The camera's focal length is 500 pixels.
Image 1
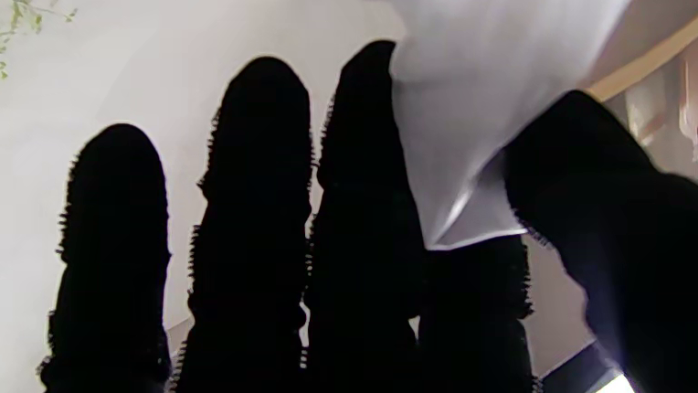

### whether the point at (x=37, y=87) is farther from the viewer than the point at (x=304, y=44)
No.

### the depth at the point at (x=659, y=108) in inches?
30.7

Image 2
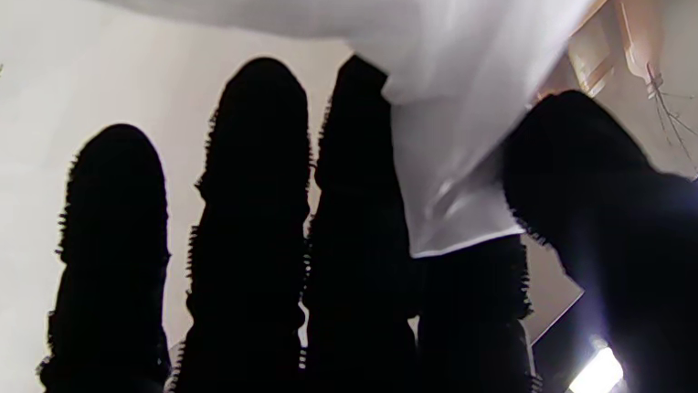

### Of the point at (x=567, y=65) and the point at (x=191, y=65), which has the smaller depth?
point at (x=191, y=65)

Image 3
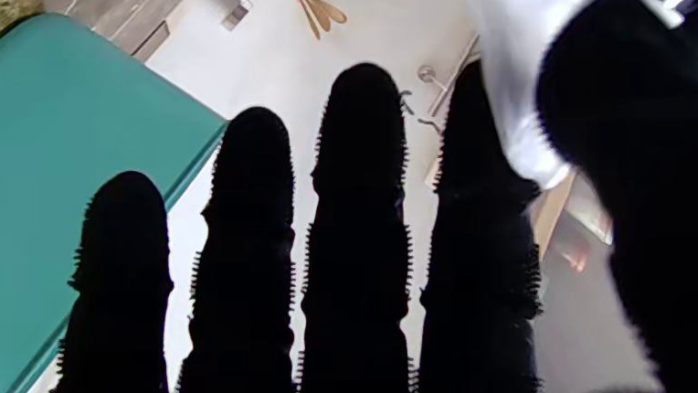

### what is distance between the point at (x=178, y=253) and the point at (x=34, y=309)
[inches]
14.8

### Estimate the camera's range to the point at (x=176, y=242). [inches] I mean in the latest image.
25.7

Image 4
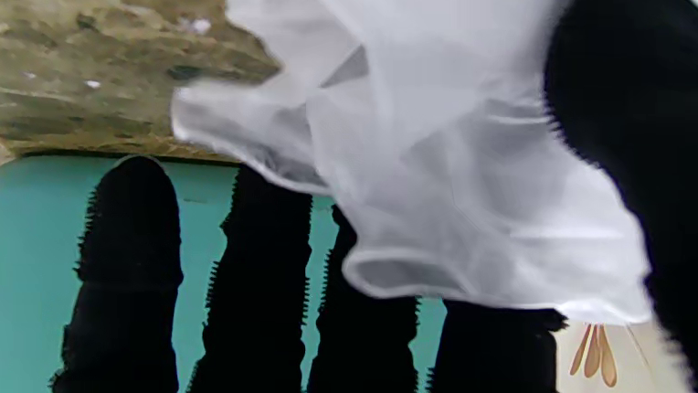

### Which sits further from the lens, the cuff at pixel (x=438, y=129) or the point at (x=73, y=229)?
point at (x=73, y=229)

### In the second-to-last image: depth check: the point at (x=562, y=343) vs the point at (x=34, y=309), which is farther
point at (x=562, y=343)

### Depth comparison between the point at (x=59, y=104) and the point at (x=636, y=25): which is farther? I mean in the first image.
point at (x=636, y=25)

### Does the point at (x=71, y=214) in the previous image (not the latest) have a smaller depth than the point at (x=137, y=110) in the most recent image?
No.

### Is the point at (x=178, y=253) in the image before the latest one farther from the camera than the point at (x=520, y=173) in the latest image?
Yes.

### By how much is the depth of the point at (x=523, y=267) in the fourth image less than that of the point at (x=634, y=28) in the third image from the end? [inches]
27.6

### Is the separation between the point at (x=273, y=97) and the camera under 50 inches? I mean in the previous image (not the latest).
Yes.

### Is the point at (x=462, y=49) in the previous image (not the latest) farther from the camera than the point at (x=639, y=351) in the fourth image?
Yes.

